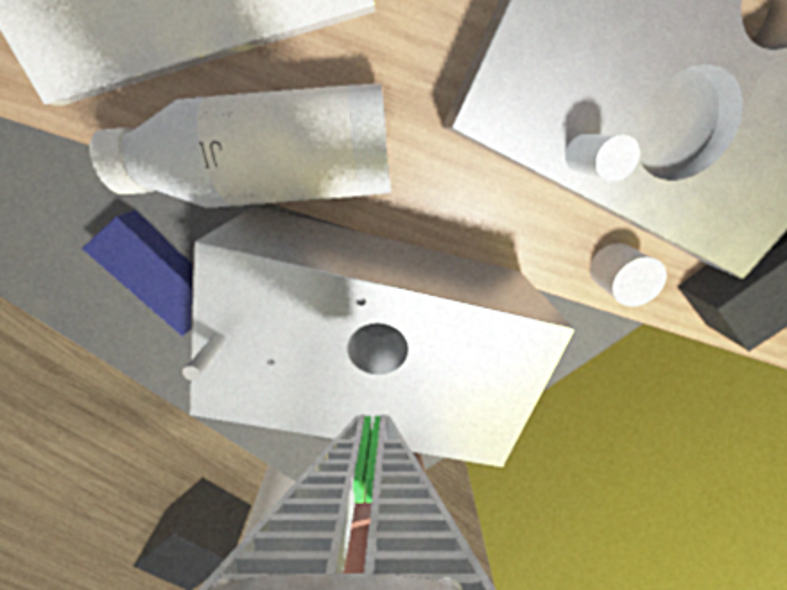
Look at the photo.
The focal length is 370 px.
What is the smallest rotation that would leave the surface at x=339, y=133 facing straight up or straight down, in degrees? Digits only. 12
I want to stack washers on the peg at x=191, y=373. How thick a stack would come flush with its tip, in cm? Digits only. 3
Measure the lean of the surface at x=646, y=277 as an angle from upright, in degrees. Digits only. 90
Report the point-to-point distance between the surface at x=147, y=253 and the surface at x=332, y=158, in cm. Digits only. 13
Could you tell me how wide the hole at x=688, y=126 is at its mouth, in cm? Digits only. 5
